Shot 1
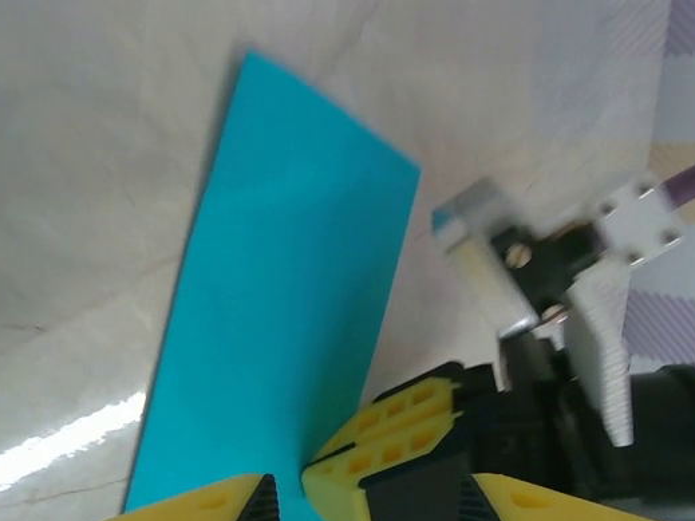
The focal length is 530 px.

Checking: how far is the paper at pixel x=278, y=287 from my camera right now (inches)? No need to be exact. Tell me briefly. Estimated at 6 in.
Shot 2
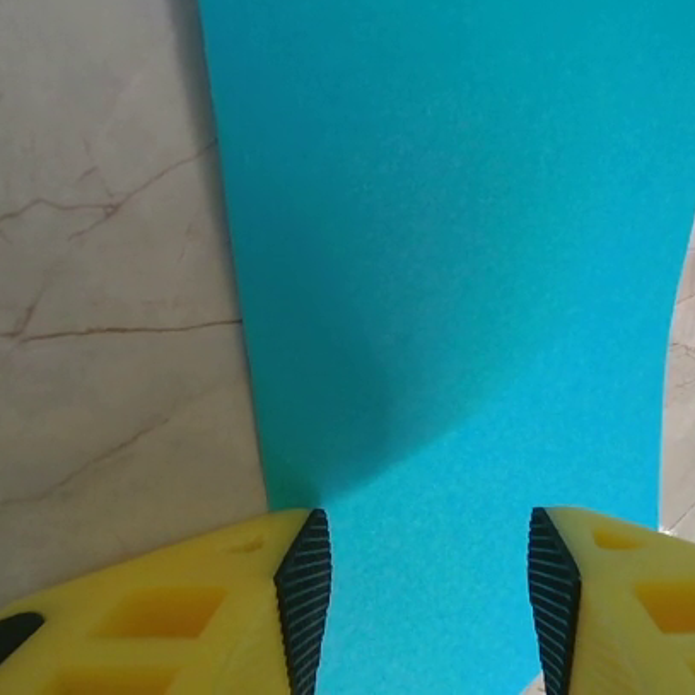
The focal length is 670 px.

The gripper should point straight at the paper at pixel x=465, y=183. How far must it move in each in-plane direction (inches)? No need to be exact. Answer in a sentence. Shift 0 in right and 2 in up.
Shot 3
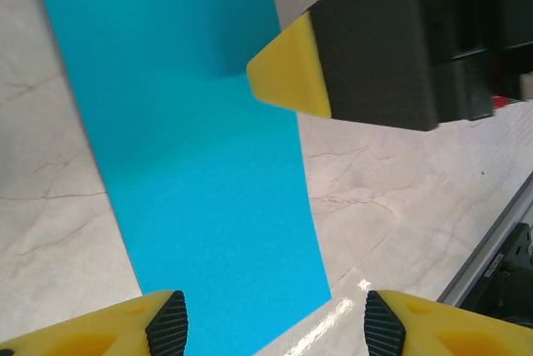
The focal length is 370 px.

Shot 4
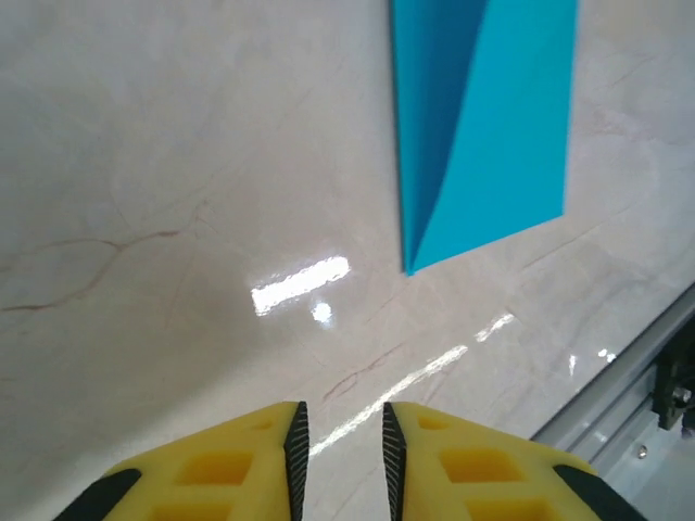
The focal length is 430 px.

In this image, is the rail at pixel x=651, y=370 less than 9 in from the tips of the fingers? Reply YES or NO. NO
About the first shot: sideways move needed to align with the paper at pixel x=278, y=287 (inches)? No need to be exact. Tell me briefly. Should be 1 in left.
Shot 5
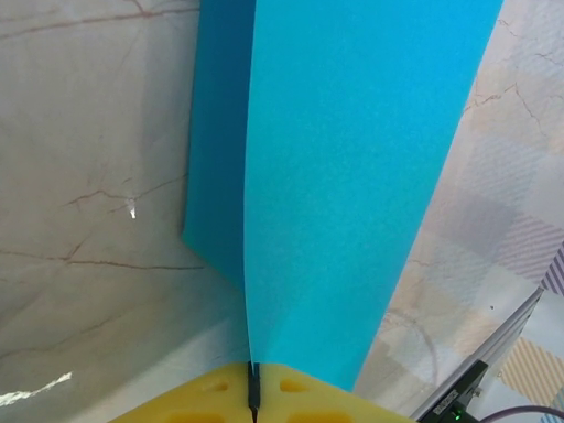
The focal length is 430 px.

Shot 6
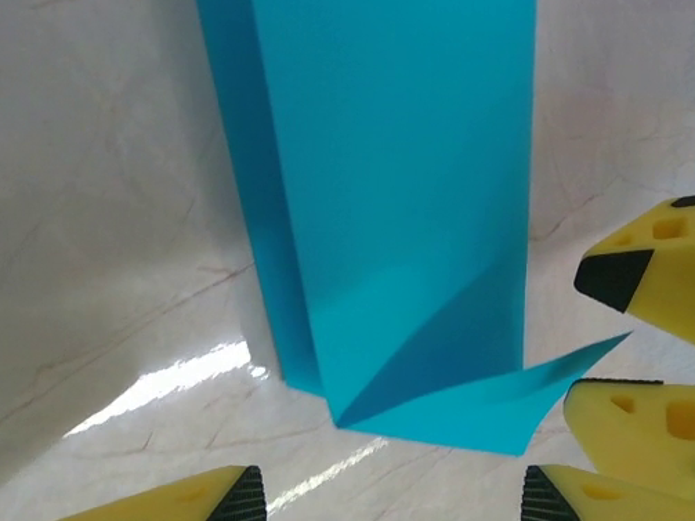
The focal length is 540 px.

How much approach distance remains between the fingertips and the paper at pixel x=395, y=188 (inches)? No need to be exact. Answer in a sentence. That'd be 2 in.
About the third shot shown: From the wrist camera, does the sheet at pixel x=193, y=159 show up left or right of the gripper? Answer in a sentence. Pretty sure it's left.
